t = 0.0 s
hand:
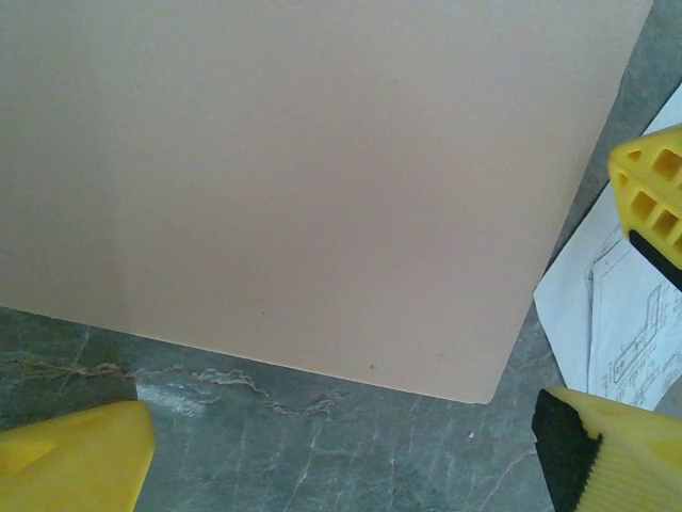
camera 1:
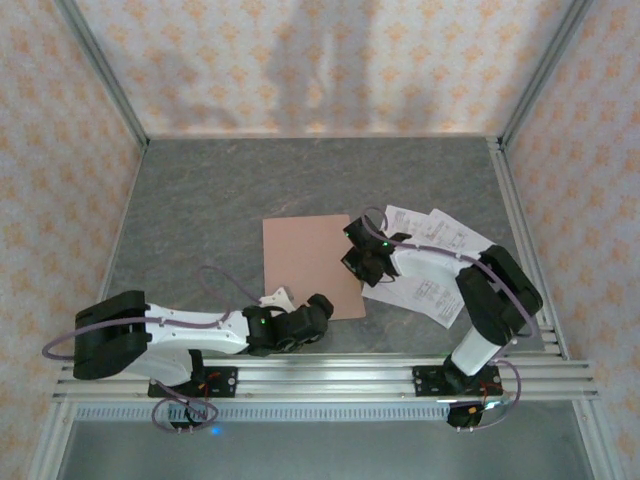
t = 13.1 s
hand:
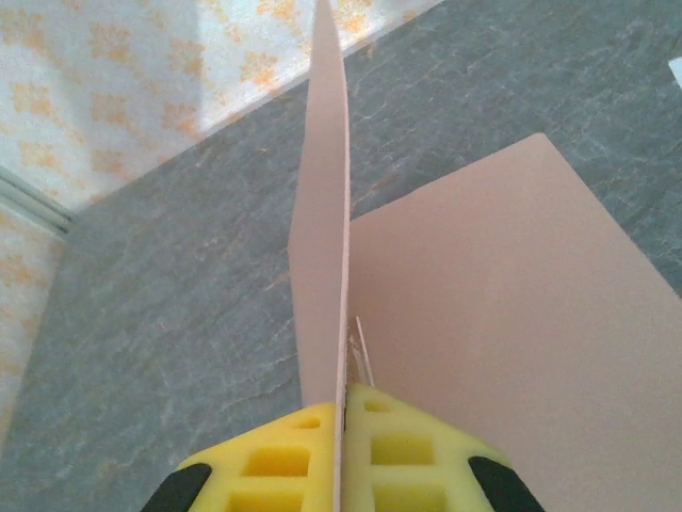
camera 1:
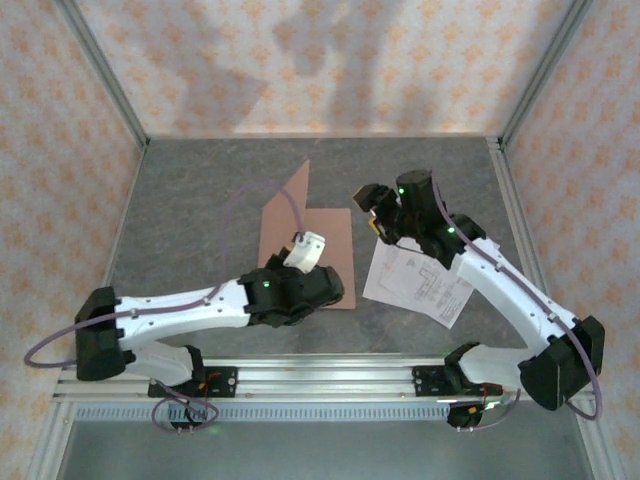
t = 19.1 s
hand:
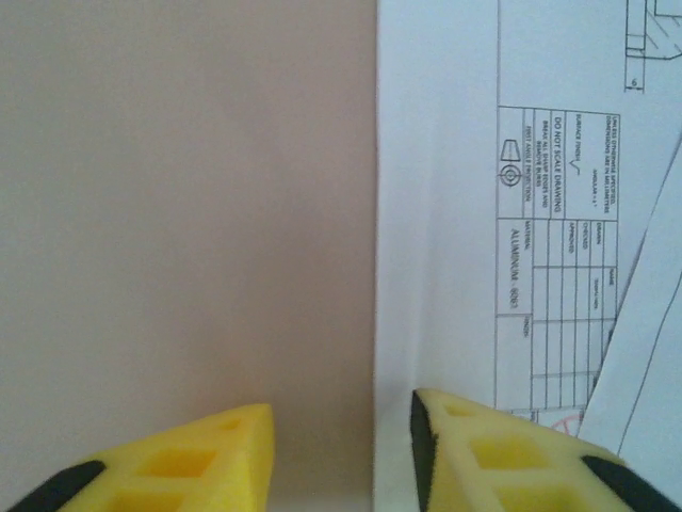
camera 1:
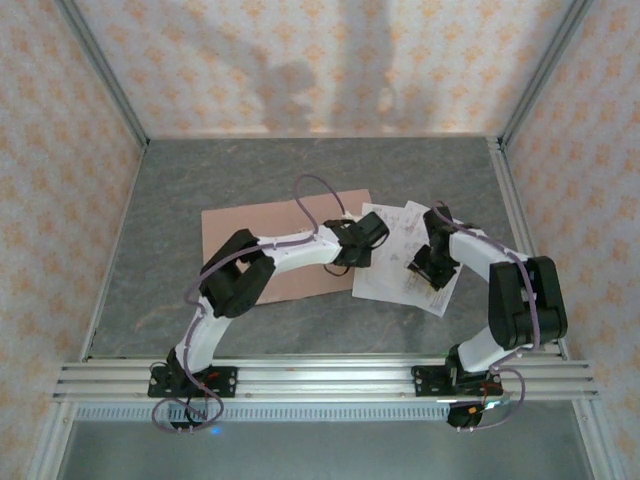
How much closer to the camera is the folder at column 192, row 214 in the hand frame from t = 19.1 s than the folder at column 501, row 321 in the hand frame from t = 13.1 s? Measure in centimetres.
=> 18.9
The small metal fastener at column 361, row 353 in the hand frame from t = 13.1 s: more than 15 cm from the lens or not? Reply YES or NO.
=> YES
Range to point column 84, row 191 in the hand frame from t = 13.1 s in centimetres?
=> 69.1
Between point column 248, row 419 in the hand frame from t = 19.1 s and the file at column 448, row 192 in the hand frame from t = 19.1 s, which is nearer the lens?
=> point column 248, row 419 in the hand frame from t = 19.1 s
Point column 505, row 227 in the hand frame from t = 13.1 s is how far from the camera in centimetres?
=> 32.5
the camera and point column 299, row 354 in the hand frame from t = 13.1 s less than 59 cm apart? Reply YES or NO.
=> YES
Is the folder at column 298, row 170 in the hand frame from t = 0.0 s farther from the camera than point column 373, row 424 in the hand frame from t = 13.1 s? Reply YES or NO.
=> YES
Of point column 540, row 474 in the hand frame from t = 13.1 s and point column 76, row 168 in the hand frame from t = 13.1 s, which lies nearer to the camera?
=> point column 540, row 474 in the hand frame from t = 13.1 s
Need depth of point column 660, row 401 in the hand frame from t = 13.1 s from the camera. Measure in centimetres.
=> 22.9
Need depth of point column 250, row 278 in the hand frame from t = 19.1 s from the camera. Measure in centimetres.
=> 10.1
